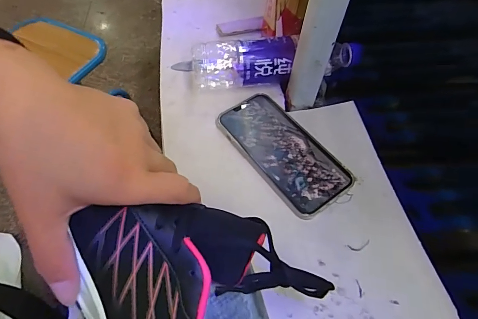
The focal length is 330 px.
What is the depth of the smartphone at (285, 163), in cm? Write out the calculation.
Opposite edges: (239, 103), (331, 201)
True size across the view ≈ 15.8 cm
Size in pixels = sqrt((331 - 239)^2 + (201 - 103)^2) = 134 px
Distance = focal length * true size / size in pixels = 330 * 15.8 / 134 = 38.9 cm
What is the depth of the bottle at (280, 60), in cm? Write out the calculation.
Opposite edges: (192, 66), (361, 55)
True size across the view ≈ 22.8 cm
Size in pixels = sqrt((361 - 192)^2 + (66 - 55)^2) = 169 px
Distance = focal length * true size / size in pixels = 330 * 22.8 / 169 = 44.5 cm
